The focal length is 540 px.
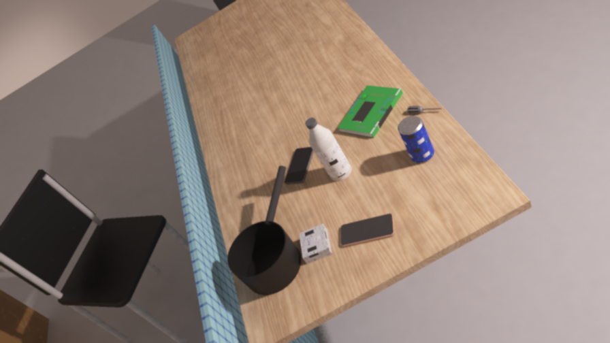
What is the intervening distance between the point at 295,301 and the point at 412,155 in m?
0.49

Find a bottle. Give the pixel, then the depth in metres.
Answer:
[328,151], 1.460 metres

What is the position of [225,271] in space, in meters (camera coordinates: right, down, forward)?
(-0.232, 0.292, 1.573)

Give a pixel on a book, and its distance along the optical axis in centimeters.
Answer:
[370,111], 164.9 centimeters

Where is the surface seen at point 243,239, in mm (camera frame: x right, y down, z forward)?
(-165, 182, 1454)

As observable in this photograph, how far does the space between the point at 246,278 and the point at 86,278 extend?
1.30 m

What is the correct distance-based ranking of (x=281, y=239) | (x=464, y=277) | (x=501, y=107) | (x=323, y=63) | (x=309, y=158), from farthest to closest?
(x=501, y=107) → (x=464, y=277) → (x=323, y=63) → (x=309, y=158) → (x=281, y=239)

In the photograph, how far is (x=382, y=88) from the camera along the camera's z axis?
1696mm

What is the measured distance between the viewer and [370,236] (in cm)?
136.0

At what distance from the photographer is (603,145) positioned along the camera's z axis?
2.20 metres

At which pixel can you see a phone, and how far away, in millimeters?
[299,165], 1648 millimeters

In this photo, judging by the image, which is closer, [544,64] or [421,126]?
[421,126]

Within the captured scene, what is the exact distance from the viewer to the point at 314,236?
1.41 m

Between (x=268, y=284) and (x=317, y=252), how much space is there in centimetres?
14.6

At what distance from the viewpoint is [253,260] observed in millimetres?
1486

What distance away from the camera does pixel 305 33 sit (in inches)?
84.81

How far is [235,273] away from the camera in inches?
53.38

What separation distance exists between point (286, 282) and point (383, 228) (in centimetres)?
28.1

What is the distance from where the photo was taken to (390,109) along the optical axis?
5.357ft

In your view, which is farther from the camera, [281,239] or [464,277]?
[464,277]
